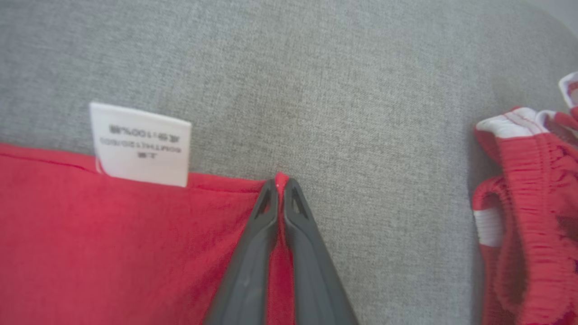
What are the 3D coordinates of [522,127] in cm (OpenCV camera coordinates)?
(10.7, -2.4, 9.6)

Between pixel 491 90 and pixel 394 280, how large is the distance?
13.0cm

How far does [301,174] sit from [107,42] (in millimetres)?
101

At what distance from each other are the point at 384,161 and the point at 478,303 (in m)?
0.088

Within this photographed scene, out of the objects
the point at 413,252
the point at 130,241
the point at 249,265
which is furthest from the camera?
the point at 413,252

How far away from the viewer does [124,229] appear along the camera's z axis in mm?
83

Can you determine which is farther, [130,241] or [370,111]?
[370,111]

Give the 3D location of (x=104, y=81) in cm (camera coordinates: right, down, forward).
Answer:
(-7.6, -4.1, 8.9)

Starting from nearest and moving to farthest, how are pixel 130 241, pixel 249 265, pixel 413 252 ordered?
pixel 249 265 < pixel 130 241 < pixel 413 252

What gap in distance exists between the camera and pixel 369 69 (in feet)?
0.372

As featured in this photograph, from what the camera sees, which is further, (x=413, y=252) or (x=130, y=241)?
(x=413, y=252)

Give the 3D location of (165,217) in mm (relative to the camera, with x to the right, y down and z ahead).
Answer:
(-49, 15, 87)

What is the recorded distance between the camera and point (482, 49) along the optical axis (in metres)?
0.135

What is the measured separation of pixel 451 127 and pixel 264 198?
0.360ft

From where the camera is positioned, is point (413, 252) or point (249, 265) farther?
point (413, 252)

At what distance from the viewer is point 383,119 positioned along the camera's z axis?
0.362 ft

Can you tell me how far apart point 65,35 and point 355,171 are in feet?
0.461

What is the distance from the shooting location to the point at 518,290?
9.0cm

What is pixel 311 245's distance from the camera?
67 mm

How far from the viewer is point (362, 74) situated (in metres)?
0.112

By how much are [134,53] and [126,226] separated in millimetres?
73

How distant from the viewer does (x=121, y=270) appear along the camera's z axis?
0.081 m

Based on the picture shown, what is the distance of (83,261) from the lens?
79 mm
